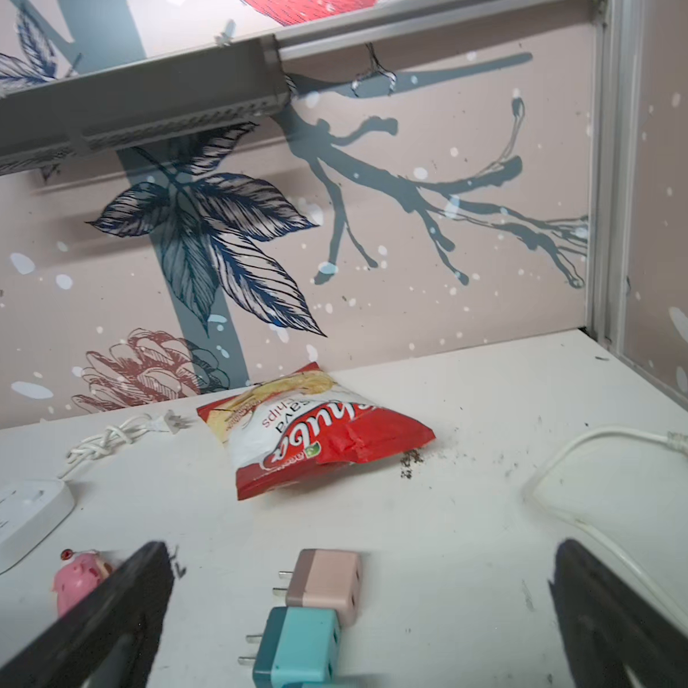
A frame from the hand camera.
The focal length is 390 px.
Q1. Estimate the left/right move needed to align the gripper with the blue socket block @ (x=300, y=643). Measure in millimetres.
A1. left by 36 millimetres

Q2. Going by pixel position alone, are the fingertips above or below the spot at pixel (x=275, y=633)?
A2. above

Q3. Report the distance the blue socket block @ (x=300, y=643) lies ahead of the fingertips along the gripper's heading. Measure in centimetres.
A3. 7.1 centimetres

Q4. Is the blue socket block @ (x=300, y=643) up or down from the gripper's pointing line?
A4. down

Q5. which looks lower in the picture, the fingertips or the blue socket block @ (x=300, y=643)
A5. the blue socket block @ (x=300, y=643)

